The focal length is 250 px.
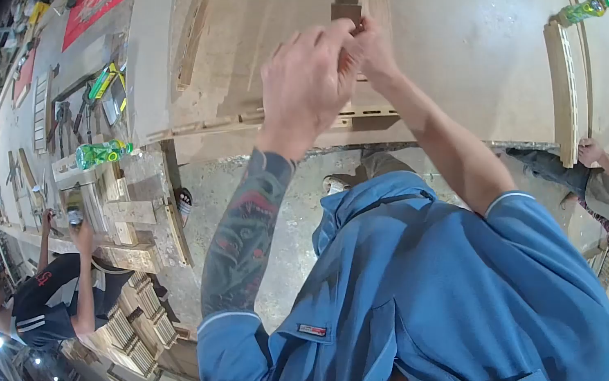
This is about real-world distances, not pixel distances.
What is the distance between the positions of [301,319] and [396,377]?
11.8cm

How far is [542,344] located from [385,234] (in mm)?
275

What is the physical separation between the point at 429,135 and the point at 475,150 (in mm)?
68

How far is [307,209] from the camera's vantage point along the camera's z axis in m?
1.470

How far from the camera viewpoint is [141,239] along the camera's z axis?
0.795 m

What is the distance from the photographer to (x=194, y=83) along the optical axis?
53.9 centimetres

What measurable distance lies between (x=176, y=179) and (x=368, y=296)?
151.2 cm

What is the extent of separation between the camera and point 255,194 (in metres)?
0.243

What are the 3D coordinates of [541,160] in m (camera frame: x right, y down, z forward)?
(1.123, -0.152, 0.791)

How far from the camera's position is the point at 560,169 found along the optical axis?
0.671 m

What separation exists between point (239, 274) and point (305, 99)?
190 mm

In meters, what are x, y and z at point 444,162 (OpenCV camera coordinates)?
(0.190, -0.040, 0.302)

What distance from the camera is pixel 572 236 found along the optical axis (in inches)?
53.62

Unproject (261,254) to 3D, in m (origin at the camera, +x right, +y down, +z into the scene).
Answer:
(-0.048, 0.069, 0.268)

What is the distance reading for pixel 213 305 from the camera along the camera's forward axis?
25.3 cm

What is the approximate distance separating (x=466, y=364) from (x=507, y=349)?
35 millimetres

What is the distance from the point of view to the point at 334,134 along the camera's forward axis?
20.45 inches

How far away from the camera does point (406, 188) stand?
0.539 meters
